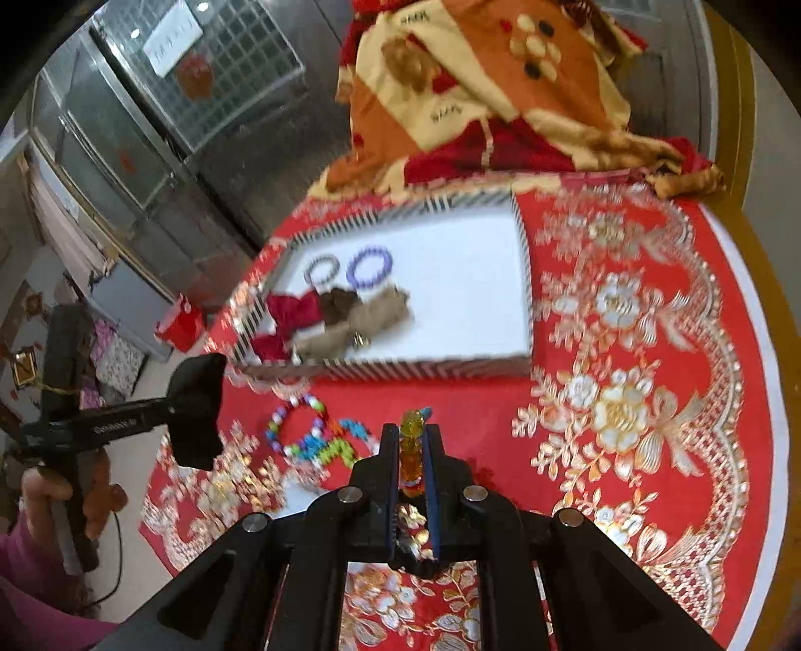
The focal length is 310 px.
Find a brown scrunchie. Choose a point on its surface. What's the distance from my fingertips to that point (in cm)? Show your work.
Where the fingertips would meet: at (406, 440), depth ≈ 12.9 cm
Brown scrunchie: at (338, 301), depth ≈ 32.6 cm
Ahead = object depth − fingertip depth = 32.6 − 12.9 = 19.7 cm
Right of the fingertips ≈ -7.2 cm
Down from the fingertips ≈ -9.5 cm
Straight-line distance = √(ahead² + right² + down²) = √(19.7² + (-7.2)² + (-9.5)²) = 23.0 cm
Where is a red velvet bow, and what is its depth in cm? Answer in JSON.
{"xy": [293, 313], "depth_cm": 35.2}
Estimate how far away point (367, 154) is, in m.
0.499
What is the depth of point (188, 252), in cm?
140.9
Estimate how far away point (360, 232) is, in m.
0.408
